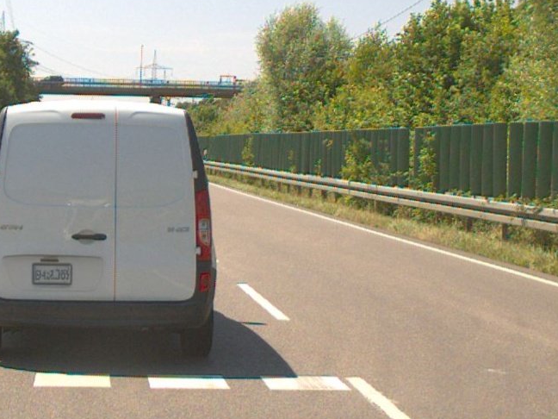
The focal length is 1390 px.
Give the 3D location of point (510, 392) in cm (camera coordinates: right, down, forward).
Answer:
(143, 109, 902)

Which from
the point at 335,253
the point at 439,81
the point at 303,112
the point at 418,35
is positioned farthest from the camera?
the point at 303,112

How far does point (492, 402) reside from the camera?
855cm

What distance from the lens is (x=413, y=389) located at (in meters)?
9.15

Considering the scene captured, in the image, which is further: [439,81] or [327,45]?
[327,45]

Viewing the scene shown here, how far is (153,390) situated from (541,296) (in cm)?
725

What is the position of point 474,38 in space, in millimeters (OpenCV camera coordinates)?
(4706, -3956, 34324)

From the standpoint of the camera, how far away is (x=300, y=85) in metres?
58.0

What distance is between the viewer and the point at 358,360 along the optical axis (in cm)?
1002

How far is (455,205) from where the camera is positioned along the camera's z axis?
25.0 meters

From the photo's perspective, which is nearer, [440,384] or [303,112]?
[440,384]

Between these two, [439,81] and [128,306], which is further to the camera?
[439,81]

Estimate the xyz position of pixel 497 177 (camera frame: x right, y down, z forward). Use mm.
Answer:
(3563, -520, 23511)

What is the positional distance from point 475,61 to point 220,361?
24549 millimetres

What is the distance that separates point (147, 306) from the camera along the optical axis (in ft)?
30.6

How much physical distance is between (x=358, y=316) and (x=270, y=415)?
481 centimetres

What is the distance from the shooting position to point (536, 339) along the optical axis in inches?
464

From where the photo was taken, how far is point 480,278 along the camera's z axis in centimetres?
1679

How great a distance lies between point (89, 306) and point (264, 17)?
5298 cm

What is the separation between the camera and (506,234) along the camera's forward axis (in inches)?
911

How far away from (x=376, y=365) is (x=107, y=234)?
2.05 meters

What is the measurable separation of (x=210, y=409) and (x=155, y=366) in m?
1.55

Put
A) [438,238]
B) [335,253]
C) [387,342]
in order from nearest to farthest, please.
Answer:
[387,342] < [335,253] < [438,238]
